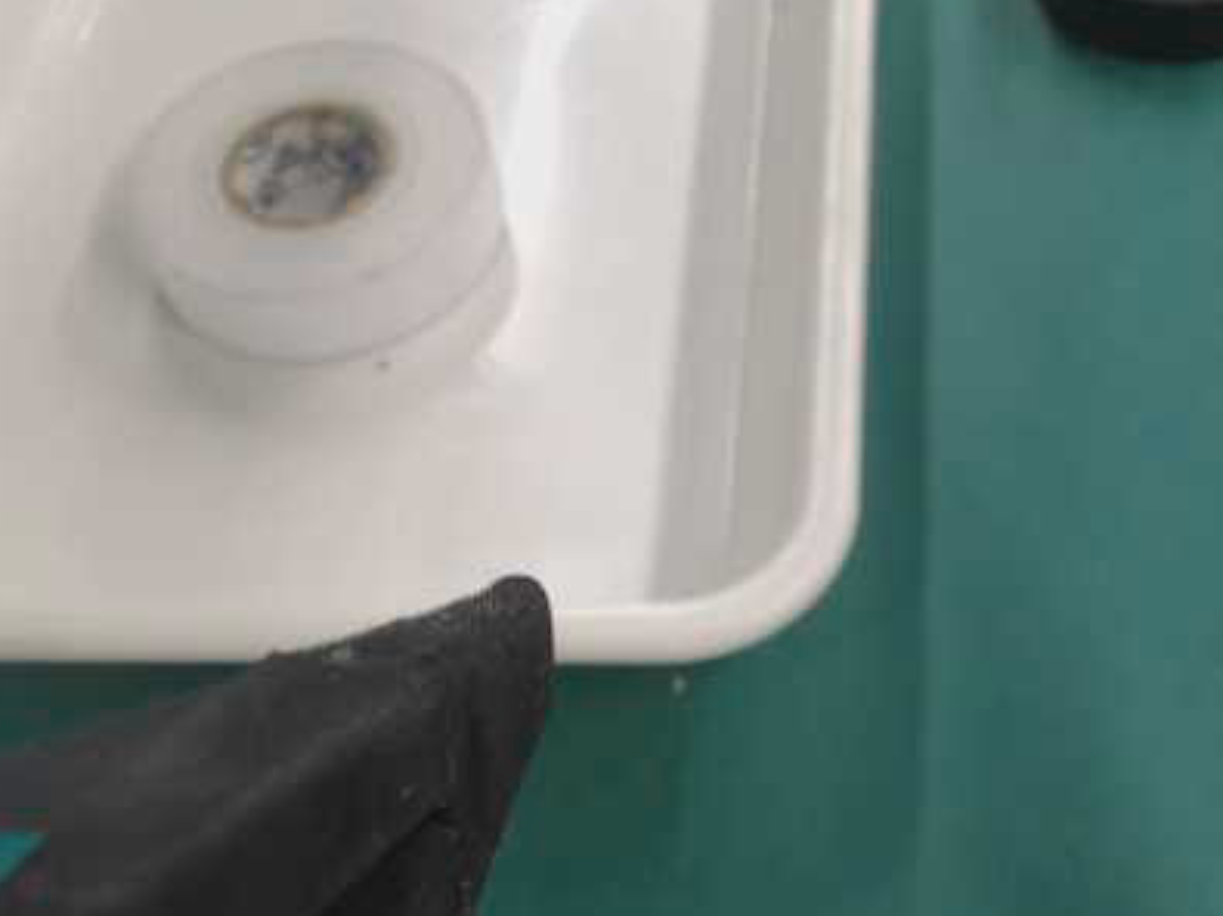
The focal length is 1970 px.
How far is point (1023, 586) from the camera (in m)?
0.380
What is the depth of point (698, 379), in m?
0.410
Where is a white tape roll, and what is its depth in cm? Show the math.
Pixel: (317, 218)
Edge pixels: (140, 246), (491, 159)
Apparent size = √((491 - 140)² + (246 - 159)²) = 362 px
Actual size ≈ 7.4 cm
Distance from the camera = focal length · actual size / apparent size = 1970 · 7.4 / 362 = 40.3 cm
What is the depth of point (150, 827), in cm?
10.2
